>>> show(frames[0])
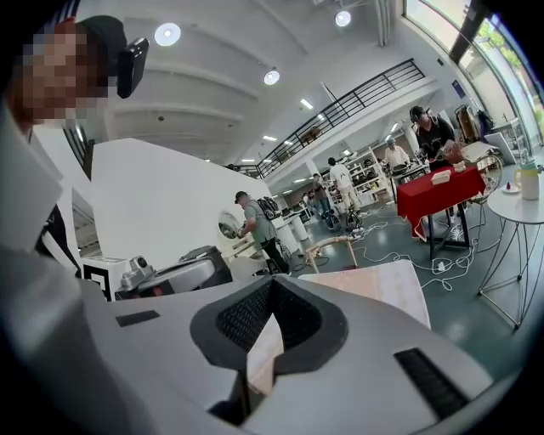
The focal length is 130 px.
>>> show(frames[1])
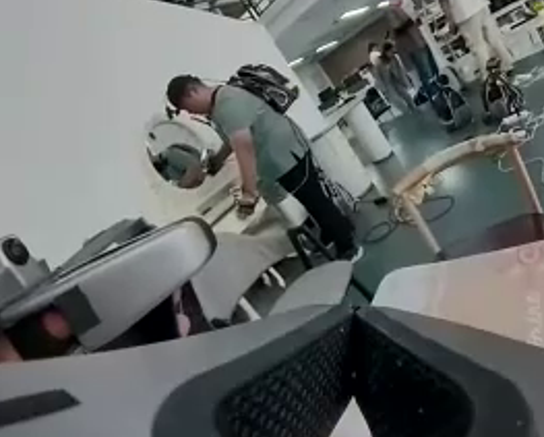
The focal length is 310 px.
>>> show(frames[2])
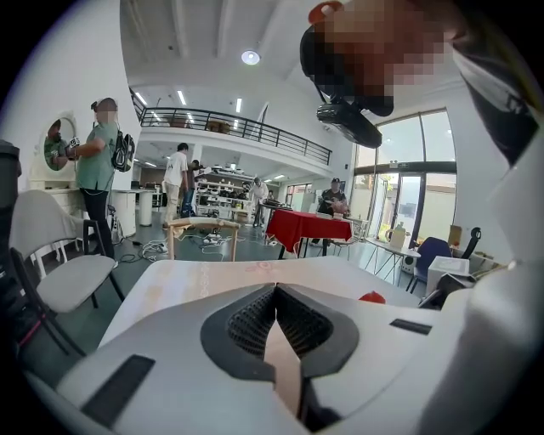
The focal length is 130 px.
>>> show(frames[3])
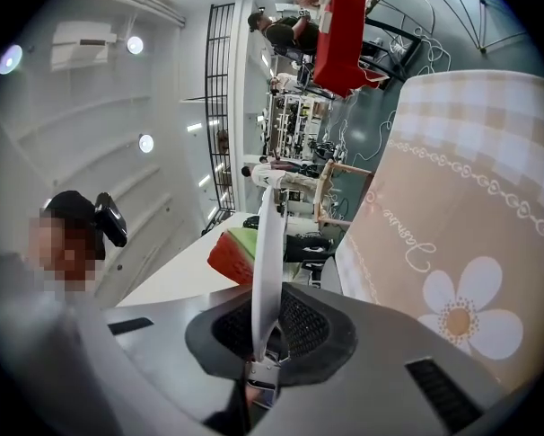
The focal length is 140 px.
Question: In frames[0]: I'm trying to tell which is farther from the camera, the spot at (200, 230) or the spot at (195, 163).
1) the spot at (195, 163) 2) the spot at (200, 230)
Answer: 1

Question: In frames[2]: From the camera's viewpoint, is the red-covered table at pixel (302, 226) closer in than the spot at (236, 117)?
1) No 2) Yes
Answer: 2

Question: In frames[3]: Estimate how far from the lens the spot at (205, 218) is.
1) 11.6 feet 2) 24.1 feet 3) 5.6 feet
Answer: 2

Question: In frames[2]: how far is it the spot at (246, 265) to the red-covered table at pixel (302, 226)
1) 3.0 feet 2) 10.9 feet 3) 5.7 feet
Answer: 1

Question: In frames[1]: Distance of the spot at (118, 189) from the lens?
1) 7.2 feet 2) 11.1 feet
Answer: 1

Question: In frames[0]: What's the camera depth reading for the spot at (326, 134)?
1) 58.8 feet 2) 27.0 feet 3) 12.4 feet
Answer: 3

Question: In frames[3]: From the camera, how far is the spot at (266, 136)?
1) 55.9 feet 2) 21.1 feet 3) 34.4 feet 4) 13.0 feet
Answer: 4

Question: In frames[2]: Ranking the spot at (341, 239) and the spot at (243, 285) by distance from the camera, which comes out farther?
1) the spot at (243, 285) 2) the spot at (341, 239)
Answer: 2

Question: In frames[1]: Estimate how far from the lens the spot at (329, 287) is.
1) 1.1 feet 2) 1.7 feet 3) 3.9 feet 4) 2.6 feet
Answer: 3

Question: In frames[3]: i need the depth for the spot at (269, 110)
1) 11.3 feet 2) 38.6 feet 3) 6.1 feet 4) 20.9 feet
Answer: 1

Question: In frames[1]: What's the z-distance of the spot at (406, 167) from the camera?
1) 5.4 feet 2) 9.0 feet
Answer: 2

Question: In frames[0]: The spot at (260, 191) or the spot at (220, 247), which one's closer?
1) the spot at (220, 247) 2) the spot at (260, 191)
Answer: 1

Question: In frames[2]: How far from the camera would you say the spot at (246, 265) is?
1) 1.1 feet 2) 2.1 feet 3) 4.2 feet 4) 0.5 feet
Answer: 1

